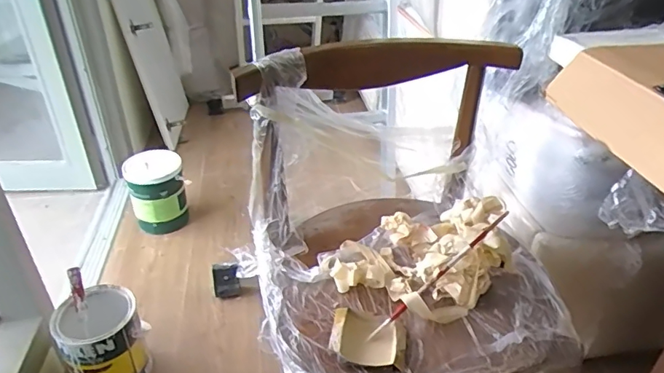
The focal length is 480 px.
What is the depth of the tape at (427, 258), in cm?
77.9
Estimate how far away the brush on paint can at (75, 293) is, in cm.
104.6
